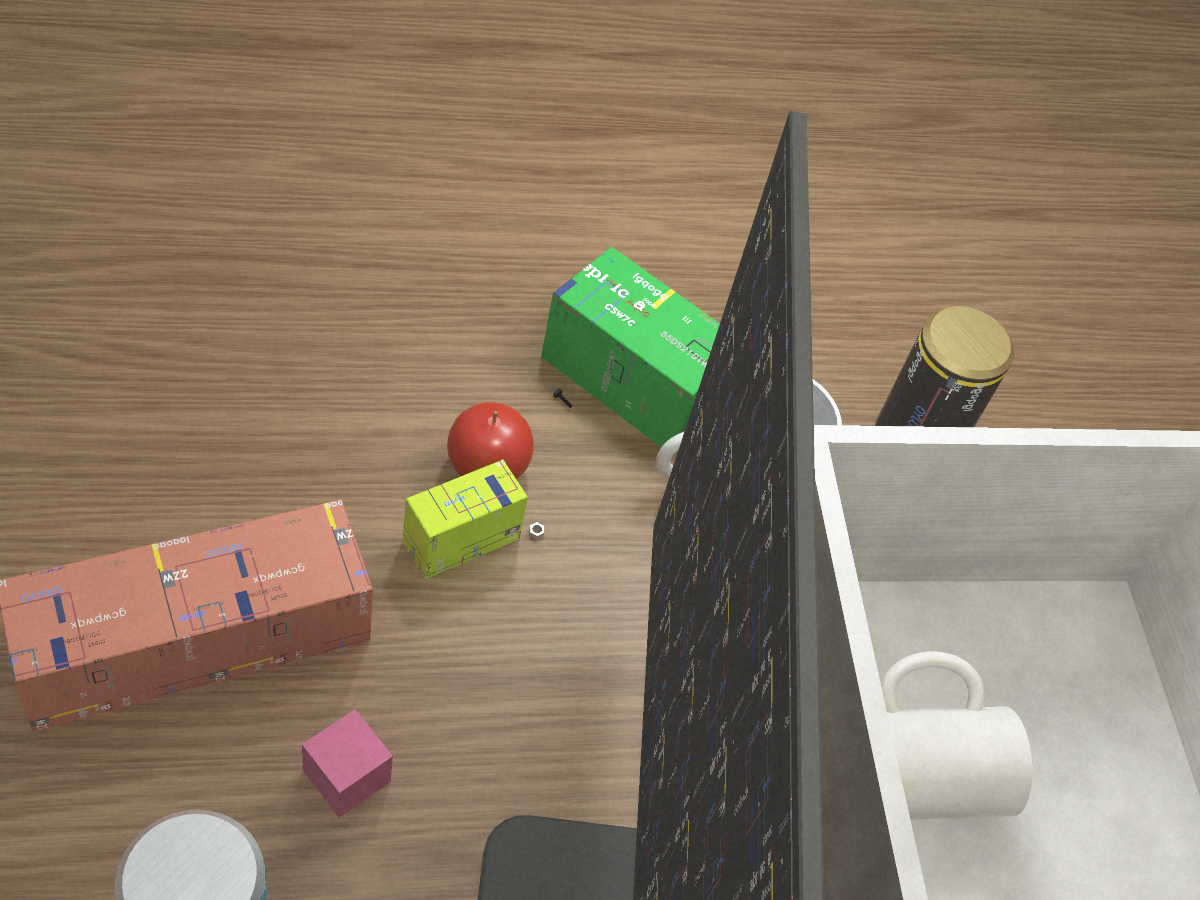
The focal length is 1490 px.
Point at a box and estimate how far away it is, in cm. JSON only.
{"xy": [463, 518], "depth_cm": 97.3}
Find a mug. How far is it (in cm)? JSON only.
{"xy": [958, 749], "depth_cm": 90.9}
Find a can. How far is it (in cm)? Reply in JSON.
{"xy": [949, 371], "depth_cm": 102.6}
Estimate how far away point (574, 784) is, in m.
0.934
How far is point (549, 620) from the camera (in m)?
1.000
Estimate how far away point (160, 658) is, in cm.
88.9
